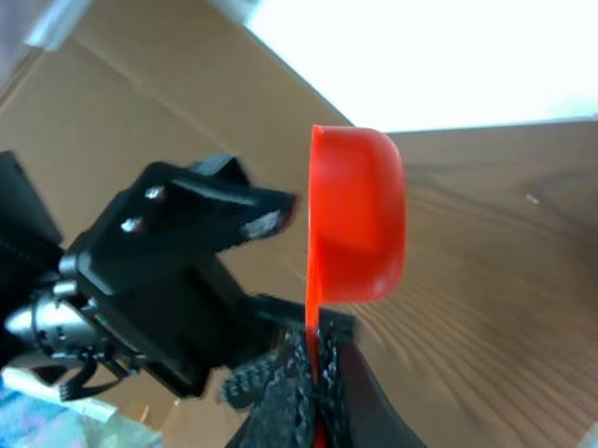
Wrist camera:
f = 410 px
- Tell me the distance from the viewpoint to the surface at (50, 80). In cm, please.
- 72.9 centimeters
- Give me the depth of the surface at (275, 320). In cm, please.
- 23.7 centimeters
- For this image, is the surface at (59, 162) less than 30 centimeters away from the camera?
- no
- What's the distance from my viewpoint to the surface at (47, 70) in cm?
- 72.6 centimeters
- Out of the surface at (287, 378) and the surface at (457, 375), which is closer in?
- the surface at (287, 378)
